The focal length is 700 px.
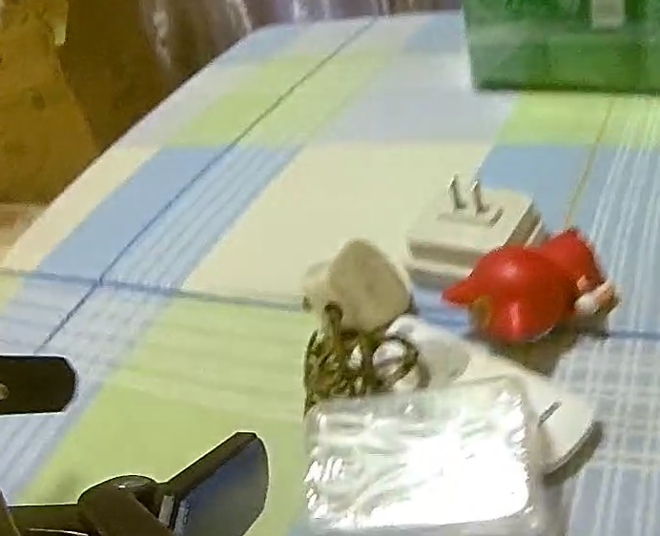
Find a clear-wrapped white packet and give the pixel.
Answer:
(423, 476)

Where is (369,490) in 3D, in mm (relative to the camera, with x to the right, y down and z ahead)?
(12, 78, 243)

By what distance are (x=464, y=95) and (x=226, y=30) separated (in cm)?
141.8

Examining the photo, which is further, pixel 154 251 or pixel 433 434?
pixel 154 251

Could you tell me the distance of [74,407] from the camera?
0.368 metres

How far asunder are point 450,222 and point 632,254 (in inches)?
3.83

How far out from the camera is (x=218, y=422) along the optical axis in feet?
1.093

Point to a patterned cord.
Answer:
[338,365]

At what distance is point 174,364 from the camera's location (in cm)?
37.7

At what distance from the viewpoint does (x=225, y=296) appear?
1.359 ft

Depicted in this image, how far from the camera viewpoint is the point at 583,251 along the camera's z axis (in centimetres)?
31.5

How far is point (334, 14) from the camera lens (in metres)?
1.665

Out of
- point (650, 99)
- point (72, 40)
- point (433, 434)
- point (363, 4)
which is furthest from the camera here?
point (363, 4)

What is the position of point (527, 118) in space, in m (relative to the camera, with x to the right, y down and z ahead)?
(0.140, -0.108, 0.491)

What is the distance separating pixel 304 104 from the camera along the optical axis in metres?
0.605

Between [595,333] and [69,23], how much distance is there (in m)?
1.087

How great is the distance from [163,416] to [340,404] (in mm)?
118

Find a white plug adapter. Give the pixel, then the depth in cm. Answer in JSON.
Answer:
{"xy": [470, 228], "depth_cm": 35.4}

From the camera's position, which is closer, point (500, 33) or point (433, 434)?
point (433, 434)

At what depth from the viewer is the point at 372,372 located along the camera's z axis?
0.289m
